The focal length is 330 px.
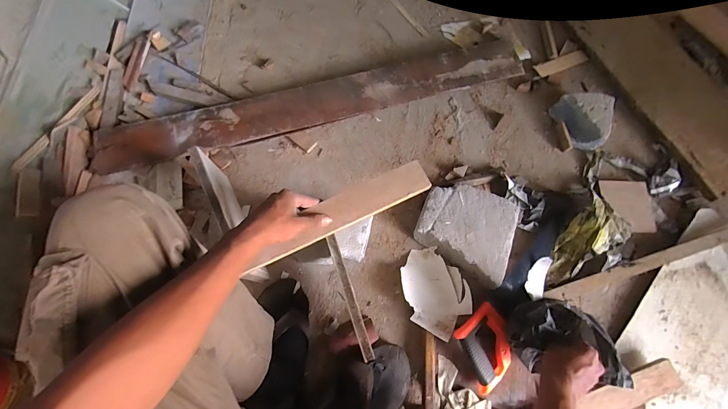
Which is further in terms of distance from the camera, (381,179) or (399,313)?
(399,313)

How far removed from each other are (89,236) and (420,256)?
0.576 m

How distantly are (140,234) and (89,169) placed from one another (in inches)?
23.72

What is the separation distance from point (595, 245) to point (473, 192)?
0.284 m

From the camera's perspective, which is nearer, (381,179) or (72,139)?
(381,179)

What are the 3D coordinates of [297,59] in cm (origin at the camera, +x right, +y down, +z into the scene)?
(-18.3, -40.1, 90.0)

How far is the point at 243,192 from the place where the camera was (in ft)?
2.587

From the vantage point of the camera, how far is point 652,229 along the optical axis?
750 millimetres

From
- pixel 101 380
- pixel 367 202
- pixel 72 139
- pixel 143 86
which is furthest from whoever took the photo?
pixel 143 86

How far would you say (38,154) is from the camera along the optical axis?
0.711 m

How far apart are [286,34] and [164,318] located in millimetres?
873

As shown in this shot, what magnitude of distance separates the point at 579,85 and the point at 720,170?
0.376 m

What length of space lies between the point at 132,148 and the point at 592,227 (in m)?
1.064

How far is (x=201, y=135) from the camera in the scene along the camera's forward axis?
75.9 centimetres

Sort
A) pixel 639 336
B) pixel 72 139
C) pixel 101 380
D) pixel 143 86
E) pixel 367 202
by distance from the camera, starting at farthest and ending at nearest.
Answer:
pixel 143 86, pixel 72 139, pixel 639 336, pixel 367 202, pixel 101 380

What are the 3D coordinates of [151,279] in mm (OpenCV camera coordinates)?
(-228, 80, 349)

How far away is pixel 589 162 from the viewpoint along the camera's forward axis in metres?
0.813

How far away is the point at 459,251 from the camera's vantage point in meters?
0.684

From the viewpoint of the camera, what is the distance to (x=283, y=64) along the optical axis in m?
0.891

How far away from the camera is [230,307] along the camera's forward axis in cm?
48.0

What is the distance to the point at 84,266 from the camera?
1.037 ft

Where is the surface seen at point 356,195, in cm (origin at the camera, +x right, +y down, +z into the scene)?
(-1.2, -1.5, 53.6)

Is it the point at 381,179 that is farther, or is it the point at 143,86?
the point at 143,86
